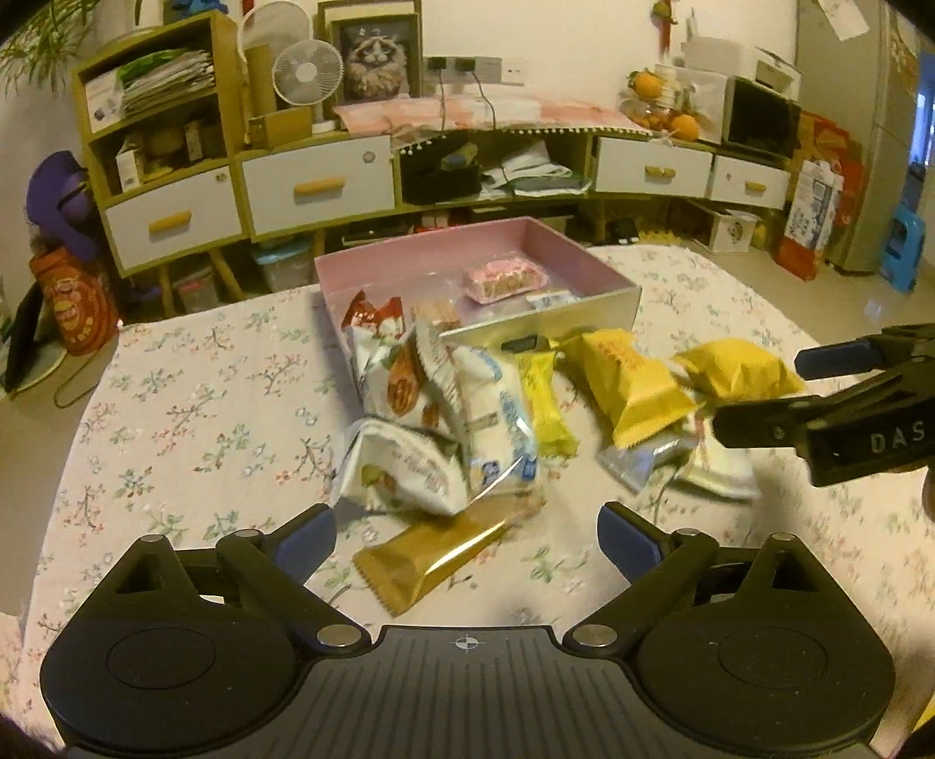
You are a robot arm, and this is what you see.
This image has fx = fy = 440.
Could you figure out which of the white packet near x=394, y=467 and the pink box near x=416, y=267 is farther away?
I'd go with the pink box.
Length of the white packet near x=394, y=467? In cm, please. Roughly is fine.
Around 7 cm, longest side.
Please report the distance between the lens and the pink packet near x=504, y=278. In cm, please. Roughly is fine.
Estimated at 40 cm.
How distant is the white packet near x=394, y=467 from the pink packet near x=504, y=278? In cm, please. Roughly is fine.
Estimated: 24 cm.
